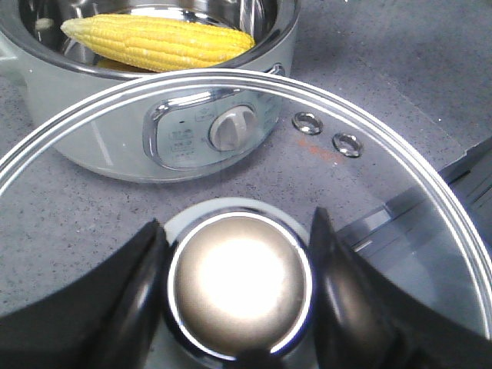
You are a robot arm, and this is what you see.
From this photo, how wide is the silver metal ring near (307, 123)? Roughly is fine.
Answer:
3 centimeters
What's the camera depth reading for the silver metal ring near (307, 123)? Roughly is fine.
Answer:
42 centimeters
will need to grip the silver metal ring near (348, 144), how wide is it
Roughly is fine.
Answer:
3 centimeters
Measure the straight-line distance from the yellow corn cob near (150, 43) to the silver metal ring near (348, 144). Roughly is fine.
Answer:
22 centimeters
